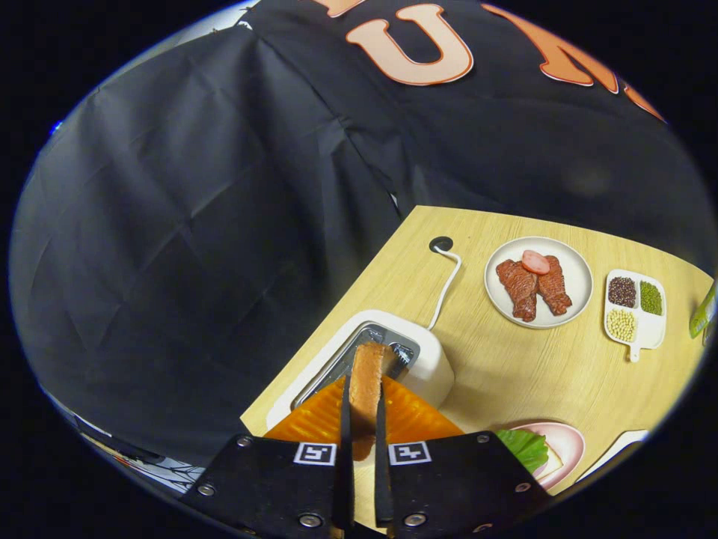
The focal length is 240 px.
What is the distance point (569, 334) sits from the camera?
0.260 metres

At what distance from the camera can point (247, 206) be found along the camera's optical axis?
0.685 m

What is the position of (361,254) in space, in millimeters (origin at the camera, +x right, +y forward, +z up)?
(10, 995, 72)

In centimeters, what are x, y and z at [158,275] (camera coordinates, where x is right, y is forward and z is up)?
(-58.8, 54.1, -1.3)

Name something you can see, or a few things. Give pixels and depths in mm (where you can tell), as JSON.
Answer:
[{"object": "dark port", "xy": [440, 244], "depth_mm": 536}, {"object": "leafy greens", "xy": [524, 445]}, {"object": "wooden tabletop", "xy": [514, 359], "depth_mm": 286}, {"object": "white cable", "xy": [449, 281]}, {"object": "pink plate", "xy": [570, 442]}, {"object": "orange ribbed tray", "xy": [413, 421], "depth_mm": 86}]

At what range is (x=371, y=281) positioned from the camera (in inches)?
21.79

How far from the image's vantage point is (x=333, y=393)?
115 millimetres

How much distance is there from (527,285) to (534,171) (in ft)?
1.276

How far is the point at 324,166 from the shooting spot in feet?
2.594

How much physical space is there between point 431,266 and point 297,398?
0.389 metres

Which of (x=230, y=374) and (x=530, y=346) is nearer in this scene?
(x=530, y=346)

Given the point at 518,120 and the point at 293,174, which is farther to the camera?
the point at 293,174

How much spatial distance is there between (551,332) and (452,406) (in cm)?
20.2

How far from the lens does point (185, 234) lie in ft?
1.886

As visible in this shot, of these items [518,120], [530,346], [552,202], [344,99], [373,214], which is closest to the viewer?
[530,346]

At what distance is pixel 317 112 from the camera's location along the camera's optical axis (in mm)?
680

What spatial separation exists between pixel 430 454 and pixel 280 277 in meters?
0.812

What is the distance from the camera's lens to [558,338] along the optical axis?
0.268 meters
